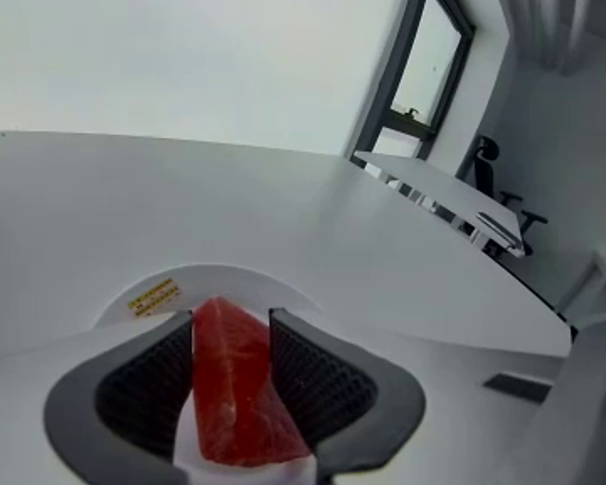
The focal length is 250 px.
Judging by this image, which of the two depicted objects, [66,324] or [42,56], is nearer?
[66,324]

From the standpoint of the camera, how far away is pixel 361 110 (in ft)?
3.969

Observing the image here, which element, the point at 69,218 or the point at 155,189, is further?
the point at 155,189

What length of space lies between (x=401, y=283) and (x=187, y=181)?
0.292m

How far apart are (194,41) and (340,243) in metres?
0.689

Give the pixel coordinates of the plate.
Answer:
(155, 297)

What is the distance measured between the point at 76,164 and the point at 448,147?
212.5 centimetres

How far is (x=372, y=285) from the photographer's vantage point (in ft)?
0.939

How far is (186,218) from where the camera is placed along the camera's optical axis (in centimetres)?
24.4

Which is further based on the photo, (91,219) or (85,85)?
(85,85)

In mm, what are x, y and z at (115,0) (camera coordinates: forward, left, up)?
(325, 428, 581)

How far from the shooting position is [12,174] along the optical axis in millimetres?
158

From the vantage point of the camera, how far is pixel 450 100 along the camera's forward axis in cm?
162.2

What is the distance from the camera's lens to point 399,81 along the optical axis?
1.112 m

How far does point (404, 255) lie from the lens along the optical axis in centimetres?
36.4

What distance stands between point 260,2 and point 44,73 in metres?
0.670

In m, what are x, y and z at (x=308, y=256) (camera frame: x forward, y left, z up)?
(0.281, -0.006, -0.015)

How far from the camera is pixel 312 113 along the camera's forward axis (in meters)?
1.012
